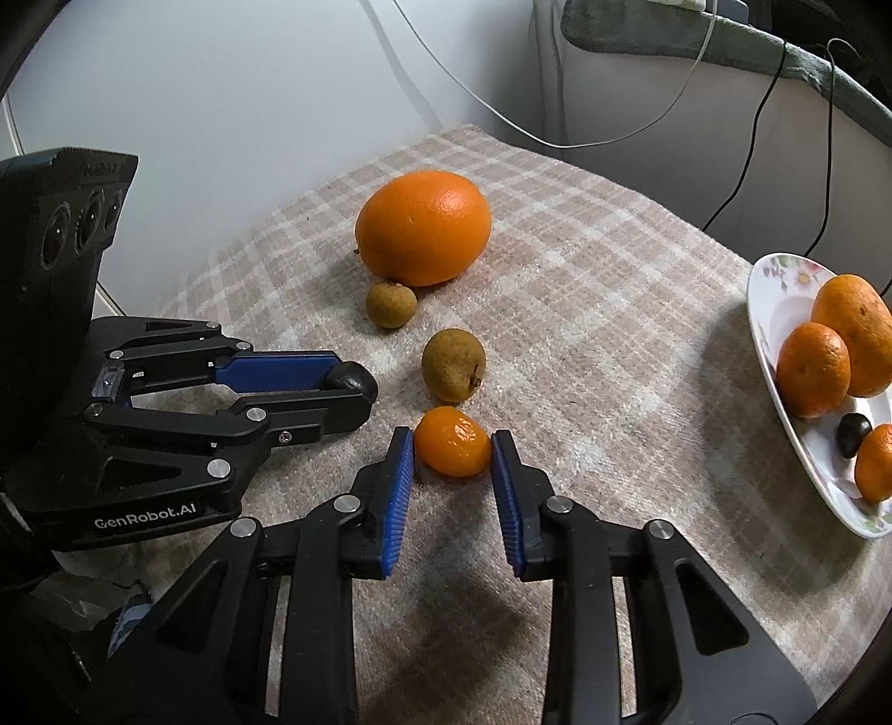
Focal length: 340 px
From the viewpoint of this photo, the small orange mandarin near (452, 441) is 112 mm away.
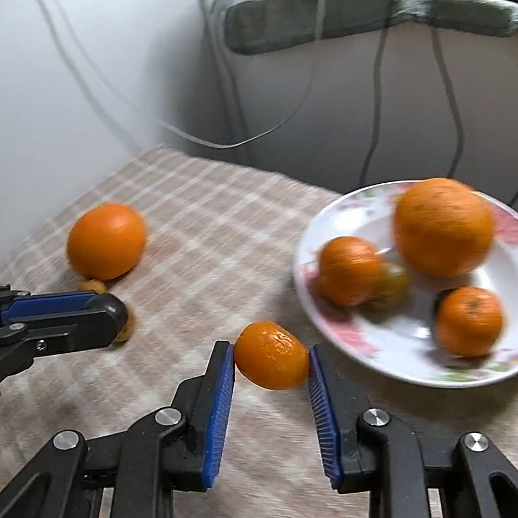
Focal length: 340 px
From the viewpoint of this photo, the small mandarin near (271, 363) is 111 mm away.
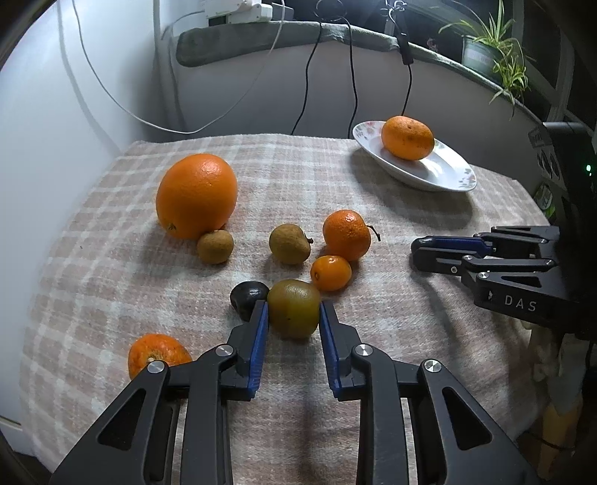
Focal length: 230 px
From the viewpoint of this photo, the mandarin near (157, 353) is 90 mm away.
